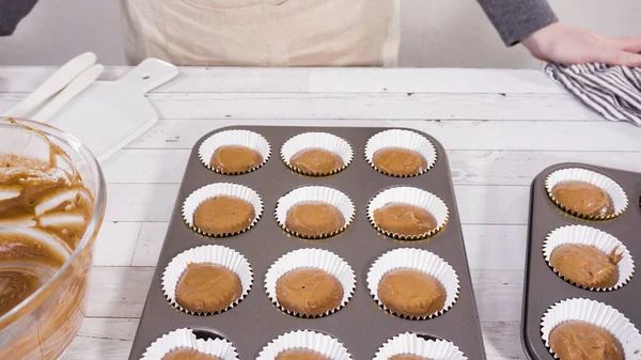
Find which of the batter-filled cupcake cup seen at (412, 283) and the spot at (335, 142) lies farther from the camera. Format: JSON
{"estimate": "spot at (335, 142)"}
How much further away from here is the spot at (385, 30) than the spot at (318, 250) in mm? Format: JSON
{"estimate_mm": 263}
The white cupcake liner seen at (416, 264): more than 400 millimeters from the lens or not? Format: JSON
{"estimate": true}
